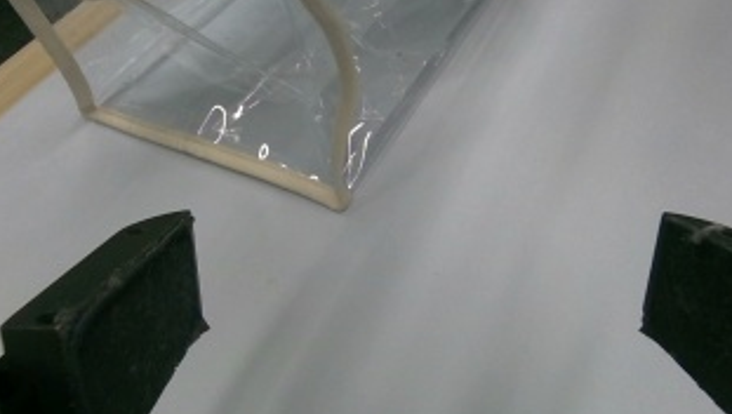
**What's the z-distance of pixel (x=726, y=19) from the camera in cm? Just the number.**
32.1

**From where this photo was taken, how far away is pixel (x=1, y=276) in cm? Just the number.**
28.0

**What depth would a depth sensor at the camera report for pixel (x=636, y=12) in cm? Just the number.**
33.7

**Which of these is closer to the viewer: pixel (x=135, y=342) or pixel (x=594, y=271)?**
pixel (x=135, y=342)

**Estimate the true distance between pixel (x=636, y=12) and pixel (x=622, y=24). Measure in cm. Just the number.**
1.7

